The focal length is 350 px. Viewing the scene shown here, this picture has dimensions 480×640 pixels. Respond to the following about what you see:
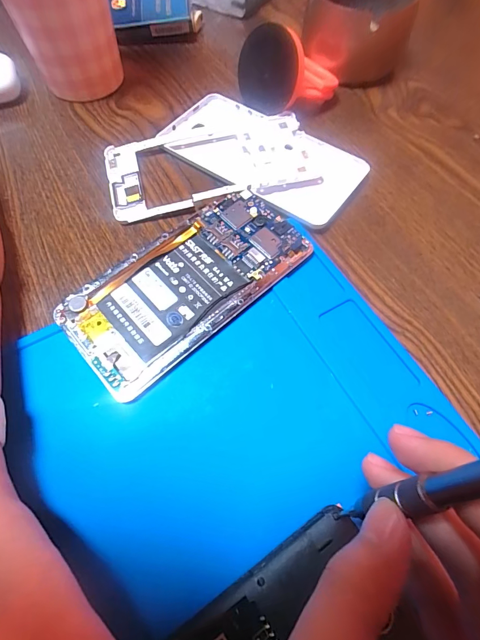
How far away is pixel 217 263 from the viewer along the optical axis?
20.8 cm

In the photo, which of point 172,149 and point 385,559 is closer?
point 385,559

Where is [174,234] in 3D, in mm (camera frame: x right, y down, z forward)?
(-40, -52, 216)

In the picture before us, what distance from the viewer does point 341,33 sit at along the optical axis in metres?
0.281

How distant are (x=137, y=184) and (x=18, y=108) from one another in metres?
0.139

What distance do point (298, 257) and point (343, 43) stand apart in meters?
0.205

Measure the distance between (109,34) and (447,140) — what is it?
0.266 meters

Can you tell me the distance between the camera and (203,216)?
219 millimetres

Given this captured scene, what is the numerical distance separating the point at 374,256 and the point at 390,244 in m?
0.016

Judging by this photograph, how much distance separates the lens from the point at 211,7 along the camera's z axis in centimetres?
35.6

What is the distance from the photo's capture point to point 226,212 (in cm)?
21.9

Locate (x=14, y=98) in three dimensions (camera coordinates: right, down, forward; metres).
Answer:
(-0.178, -0.175, 0.282)

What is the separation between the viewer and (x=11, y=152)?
10.32 inches

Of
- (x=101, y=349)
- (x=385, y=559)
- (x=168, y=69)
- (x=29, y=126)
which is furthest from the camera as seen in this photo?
(x=168, y=69)

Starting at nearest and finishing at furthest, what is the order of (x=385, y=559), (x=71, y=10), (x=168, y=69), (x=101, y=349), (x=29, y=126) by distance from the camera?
(x=385, y=559)
(x=101, y=349)
(x=71, y=10)
(x=29, y=126)
(x=168, y=69)

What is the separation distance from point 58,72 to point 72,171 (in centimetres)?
8.3

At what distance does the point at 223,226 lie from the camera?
215 millimetres

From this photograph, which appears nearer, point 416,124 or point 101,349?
point 101,349

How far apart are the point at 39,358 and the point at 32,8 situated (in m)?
0.232

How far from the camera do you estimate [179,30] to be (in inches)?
12.62

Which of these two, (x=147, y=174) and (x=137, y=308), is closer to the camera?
(x=137, y=308)

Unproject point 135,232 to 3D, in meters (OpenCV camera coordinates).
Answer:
(-0.068, -0.057, 0.229)

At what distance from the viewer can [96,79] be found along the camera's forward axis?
279mm
